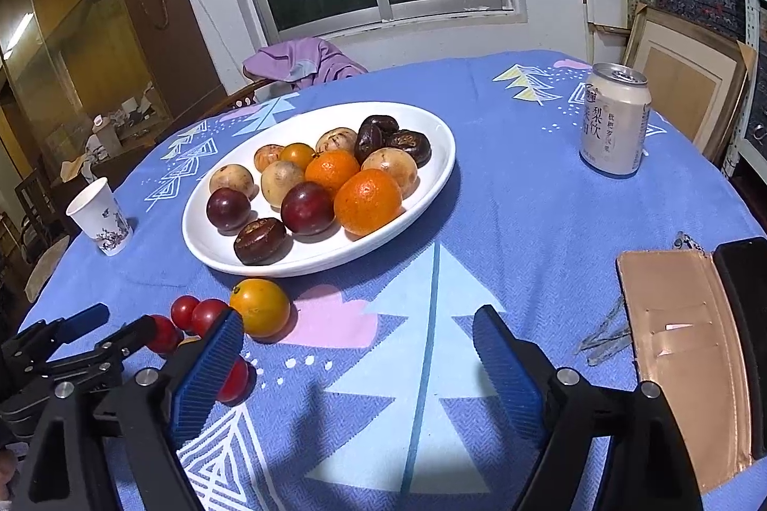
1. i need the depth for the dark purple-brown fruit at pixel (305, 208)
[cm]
~23 centimeters
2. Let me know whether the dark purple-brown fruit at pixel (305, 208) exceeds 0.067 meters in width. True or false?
false
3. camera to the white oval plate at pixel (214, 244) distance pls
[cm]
~26 centimeters
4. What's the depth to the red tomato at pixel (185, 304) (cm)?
~21 centimeters
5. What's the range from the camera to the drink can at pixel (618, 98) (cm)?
~18 centimeters
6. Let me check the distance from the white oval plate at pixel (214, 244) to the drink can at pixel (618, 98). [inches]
~14 inches
